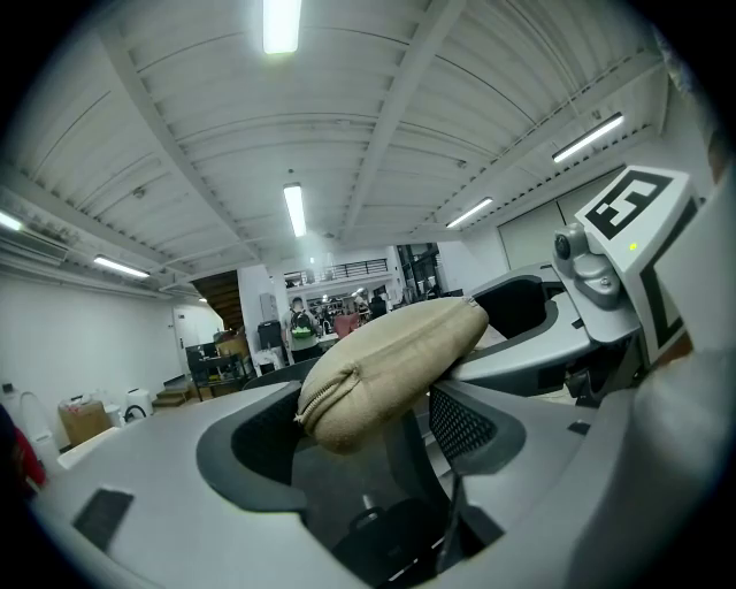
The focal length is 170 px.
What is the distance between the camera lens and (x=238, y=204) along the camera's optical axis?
1.86 meters

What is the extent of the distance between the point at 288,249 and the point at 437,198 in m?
3.29

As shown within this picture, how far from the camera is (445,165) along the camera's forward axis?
200.5 cm

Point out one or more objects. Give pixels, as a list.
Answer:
- case [391, 366]

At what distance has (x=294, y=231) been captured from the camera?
2.44 m

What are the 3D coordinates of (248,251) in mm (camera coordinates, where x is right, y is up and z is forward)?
(-2237, 835, 2842)

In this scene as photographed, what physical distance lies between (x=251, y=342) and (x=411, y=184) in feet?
13.99

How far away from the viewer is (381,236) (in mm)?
4133

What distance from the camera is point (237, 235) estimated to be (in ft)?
7.44

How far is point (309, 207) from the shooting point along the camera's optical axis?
2472mm

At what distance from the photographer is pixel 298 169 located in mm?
1665

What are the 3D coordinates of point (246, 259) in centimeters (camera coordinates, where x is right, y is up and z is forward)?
(-263.2, 78.9, 328.4)

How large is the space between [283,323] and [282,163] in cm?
282.0

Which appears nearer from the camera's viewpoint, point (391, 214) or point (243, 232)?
point (243, 232)

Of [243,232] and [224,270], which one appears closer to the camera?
[243,232]

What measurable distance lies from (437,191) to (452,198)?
1.620 feet

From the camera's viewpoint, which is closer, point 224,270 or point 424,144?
point 424,144

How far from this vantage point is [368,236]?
405.3 centimetres
